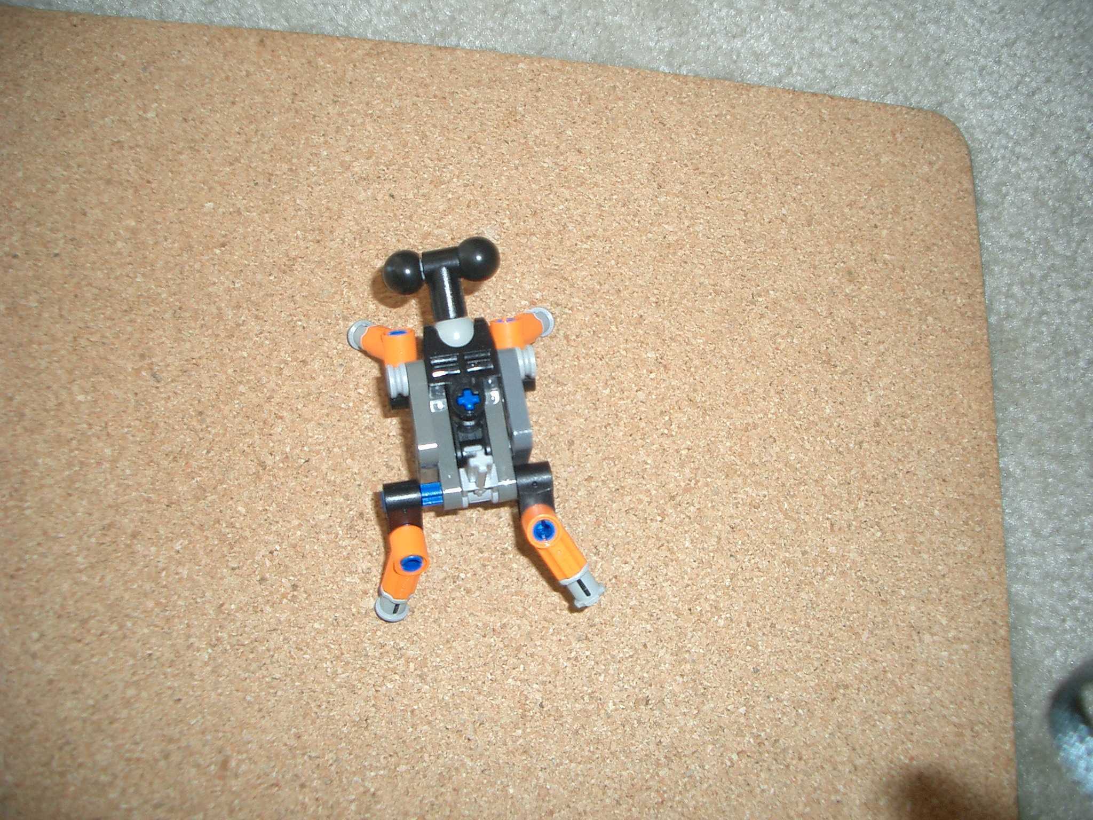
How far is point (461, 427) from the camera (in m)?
0.227
